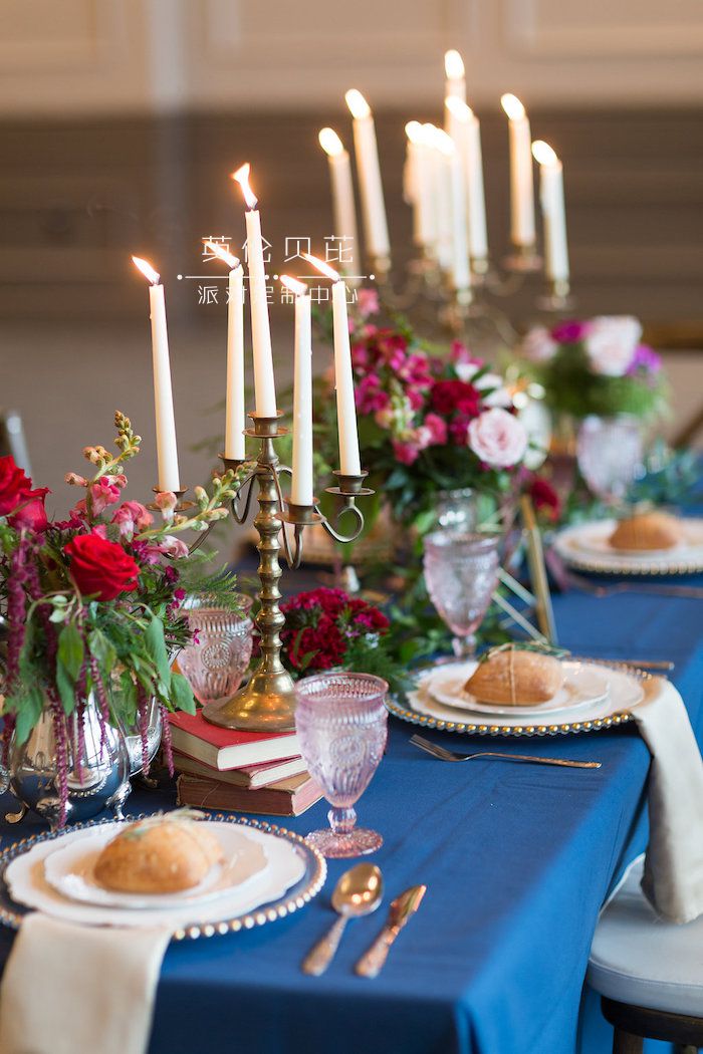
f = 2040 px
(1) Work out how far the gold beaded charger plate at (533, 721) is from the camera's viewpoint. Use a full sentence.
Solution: The gold beaded charger plate at (533, 721) is at a depth of 2.45 meters.
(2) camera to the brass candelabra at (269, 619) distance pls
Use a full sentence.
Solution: The distance from the camera to the brass candelabra at (269, 619) is 2.29 meters.
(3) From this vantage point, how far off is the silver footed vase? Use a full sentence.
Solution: The distance between the lens and the silver footed vase is 2.14 meters.
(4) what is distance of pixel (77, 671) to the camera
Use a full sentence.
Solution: The range from the camera to pixel (77, 671) is 2.04 meters.
